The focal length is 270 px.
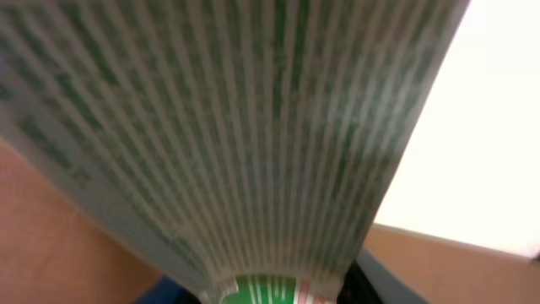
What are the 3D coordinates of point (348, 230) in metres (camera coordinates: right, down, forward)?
(0.021, 0.021, 0.072)

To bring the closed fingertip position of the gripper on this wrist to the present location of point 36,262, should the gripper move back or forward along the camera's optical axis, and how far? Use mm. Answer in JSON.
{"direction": "forward", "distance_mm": 93}

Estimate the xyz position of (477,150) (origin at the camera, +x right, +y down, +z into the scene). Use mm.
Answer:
(249, 0, 322)

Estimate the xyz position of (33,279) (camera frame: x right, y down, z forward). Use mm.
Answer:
(-161, 88, 187)

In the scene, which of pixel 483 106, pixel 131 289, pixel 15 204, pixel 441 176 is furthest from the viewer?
pixel 441 176

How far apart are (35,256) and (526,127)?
1.425 feet

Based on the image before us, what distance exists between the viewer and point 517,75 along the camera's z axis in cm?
22.6

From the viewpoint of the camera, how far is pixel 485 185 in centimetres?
37.6

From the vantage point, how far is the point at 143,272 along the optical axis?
25.1 centimetres

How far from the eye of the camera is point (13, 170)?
17.3 cm

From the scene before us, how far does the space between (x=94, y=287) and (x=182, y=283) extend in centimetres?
21.4

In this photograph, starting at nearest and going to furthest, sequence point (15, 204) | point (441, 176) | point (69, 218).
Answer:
point (15, 204) < point (69, 218) < point (441, 176)

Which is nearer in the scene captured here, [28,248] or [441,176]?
[28,248]

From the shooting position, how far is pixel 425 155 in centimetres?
36.1

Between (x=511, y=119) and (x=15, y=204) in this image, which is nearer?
(x=15, y=204)

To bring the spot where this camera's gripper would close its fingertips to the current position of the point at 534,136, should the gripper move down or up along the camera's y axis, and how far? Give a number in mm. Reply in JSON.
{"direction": "up", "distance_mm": 50}

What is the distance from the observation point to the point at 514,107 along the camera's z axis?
0.25 metres

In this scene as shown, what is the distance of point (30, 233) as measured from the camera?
0.18m

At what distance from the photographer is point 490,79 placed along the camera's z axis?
0.779 ft

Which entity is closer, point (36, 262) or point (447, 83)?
point (36, 262)

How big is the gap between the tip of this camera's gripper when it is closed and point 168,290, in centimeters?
4.1

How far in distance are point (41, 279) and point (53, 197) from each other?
0.06m

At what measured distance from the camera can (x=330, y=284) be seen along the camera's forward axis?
3.18 inches

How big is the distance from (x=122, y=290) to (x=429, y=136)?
1.192ft

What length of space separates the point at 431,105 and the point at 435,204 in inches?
9.79

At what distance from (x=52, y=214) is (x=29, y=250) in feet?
0.08

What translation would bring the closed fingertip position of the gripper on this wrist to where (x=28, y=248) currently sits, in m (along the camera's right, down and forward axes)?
(-0.161, 0.031, 0.088)
